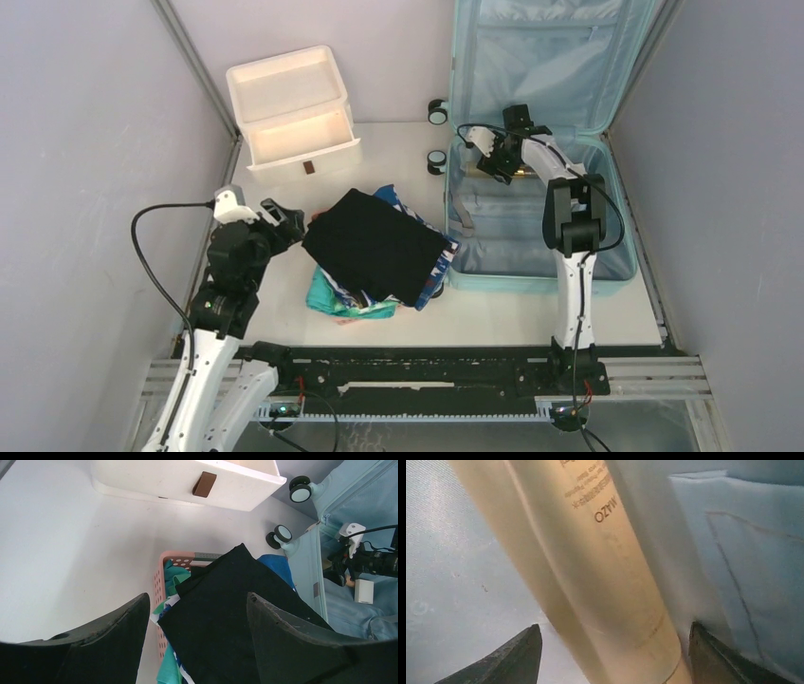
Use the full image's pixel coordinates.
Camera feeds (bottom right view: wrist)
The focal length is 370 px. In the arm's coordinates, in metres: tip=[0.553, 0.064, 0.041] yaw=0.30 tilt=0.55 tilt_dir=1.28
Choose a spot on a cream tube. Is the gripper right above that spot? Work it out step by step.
Cream tube: at (569, 532)
Spot straight below the gripper: (614, 633)
Gap right in the picture: about -0.020 m
Gap up in the picture: about 0.048 m
Picture right, in the arm's axes = (cos(yaw), sin(yaw)) = (cos(0.30), sin(0.30)) = (0.955, 0.296)
Picture up, in the arm's axes = (-sin(yaw), cos(yaw)) = (-0.296, 0.955)
Move = gap right * picture right + gap up * picture up = -0.020 * (0.955, 0.296) + 0.048 * (-0.296, 0.955) = (-0.033, 0.040) m
New position = tip + move = (0.553, 0.064) + (-0.033, 0.040) = (0.520, 0.104) m
Distance to move = sqrt((-0.033)^2 + 0.040^2) = 0.052 m
Lined up (within 0.02 m)? 0.052 >= 0.02, so no
